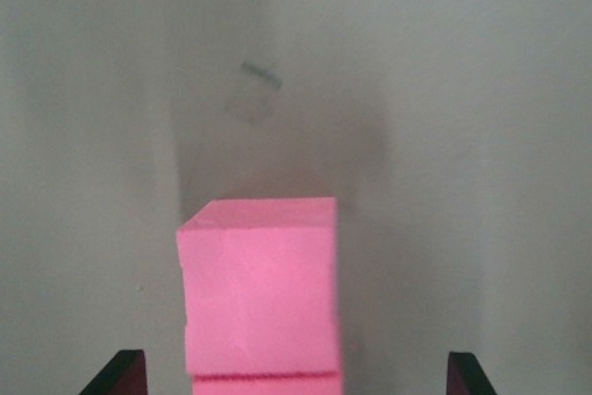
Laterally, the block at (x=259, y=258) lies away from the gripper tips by 1.3 centimetres left.
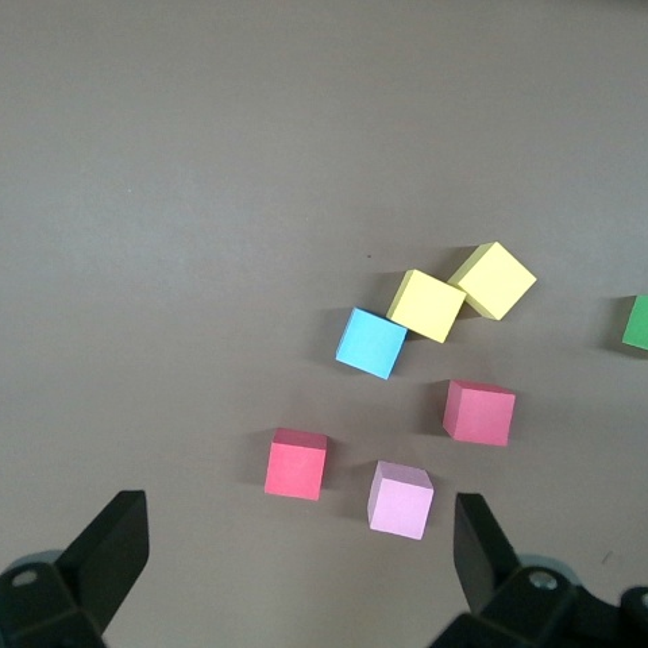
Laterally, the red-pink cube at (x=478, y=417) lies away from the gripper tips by 16.9 centimetres right.
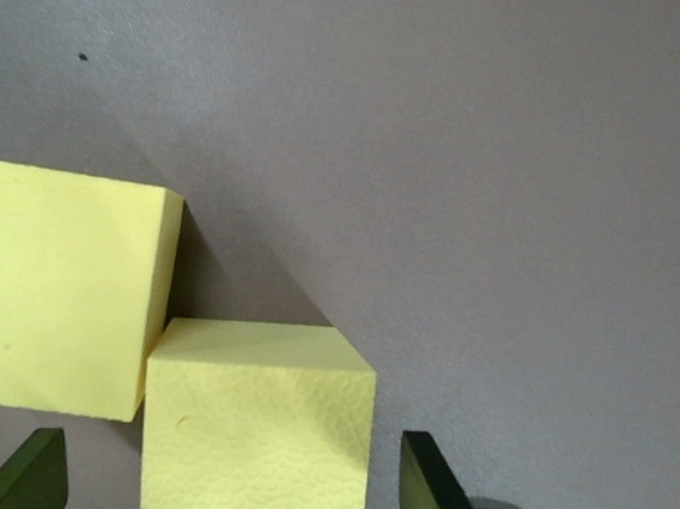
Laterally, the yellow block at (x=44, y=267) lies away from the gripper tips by 4.7 centimetres left.
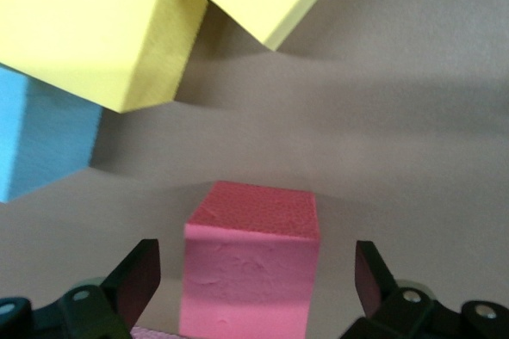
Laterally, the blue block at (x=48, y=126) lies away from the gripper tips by 10.0 centimetres left.
